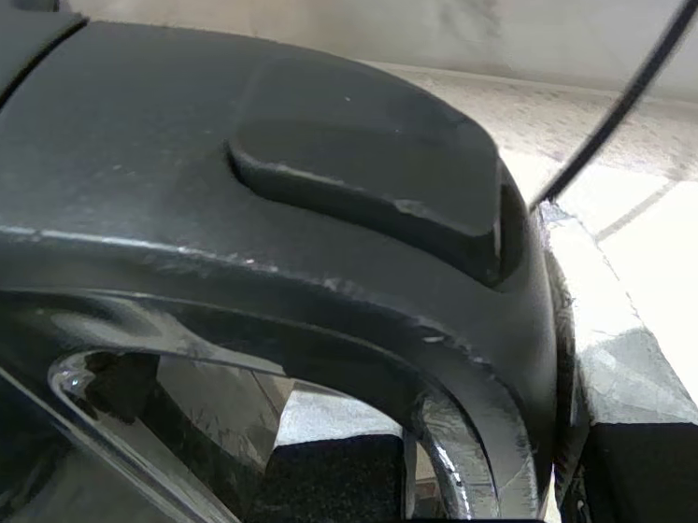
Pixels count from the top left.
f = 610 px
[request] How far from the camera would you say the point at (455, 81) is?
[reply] 40.5cm
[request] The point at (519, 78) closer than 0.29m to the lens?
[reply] no
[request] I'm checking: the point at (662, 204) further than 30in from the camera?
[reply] no
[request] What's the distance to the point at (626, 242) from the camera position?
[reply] 34.1cm
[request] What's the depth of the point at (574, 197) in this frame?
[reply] 35.7cm
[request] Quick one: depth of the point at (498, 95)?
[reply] 40.8cm
